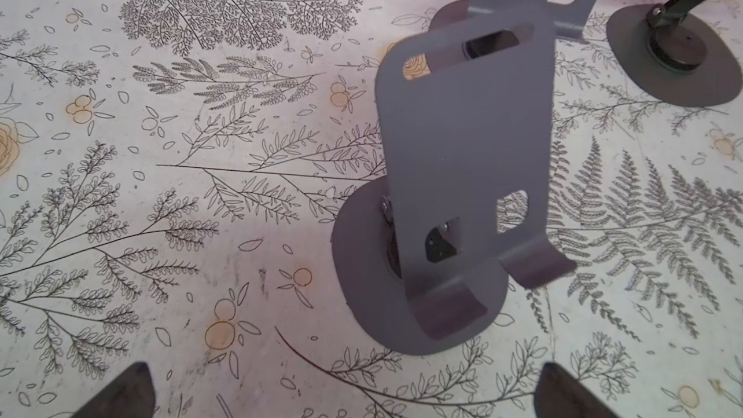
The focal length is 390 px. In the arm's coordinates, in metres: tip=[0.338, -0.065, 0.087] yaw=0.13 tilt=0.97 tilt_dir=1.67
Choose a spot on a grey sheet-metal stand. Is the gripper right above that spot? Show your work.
Grey sheet-metal stand: at (464, 121)
Spot straight below the gripper: (334, 389)
Gap right in the image ≈ 0.035 m
Gap up in the image ≈ 0.063 m
Image right, in the arm's axes = (cos(yaw), sin(yaw)) = (cos(0.13), sin(0.13)) = (0.992, 0.130)
Image up, in the arm's axes = (-sin(yaw), cos(yaw)) = (-0.130, 0.992)
Move = gap right * image right + gap up * image up = 0.035 * (0.992, 0.130) + 0.063 * (-0.130, 0.992) = (0.027, 0.067) m
Goal = tip + move = (0.338, -0.065) + (0.027, 0.067) = (0.365, 0.002) m
Distance to move = sqrt(0.027^2 + 0.067^2) = 0.072 m
Lined up (within 0.02 m)? 0.072 >= 0.02, so no
